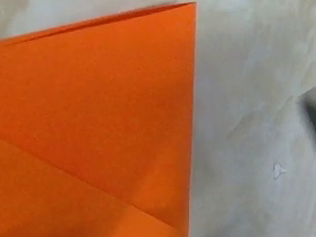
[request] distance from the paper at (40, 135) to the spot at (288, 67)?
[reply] 127 mm
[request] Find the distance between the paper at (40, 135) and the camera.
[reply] 76 mm
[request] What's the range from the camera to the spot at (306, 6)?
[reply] 185 mm
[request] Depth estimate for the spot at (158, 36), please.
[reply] 100 mm
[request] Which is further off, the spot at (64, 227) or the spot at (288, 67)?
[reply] the spot at (288, 67)
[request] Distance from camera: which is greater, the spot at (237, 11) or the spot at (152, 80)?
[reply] the spot at (237, 11)
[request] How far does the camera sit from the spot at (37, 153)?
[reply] 76 mm
